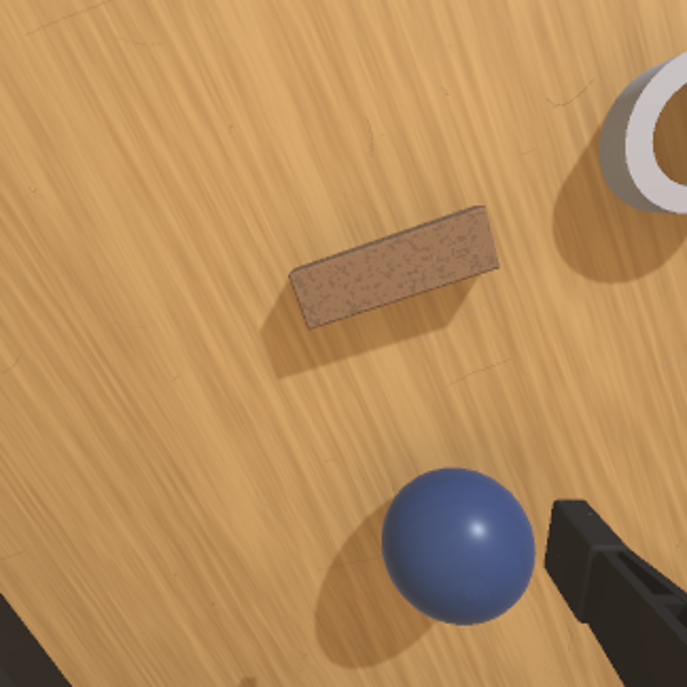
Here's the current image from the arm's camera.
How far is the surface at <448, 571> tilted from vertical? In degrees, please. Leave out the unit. 68
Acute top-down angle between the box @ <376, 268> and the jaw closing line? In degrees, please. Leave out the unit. 19
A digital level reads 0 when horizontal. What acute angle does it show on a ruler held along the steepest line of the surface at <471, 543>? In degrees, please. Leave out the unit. 36
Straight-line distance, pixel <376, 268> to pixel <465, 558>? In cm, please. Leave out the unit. 10.1
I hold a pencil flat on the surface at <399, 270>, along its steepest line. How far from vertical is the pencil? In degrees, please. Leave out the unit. 90
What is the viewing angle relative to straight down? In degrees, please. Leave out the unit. 15
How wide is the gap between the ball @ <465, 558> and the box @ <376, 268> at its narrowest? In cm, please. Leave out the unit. 6.6
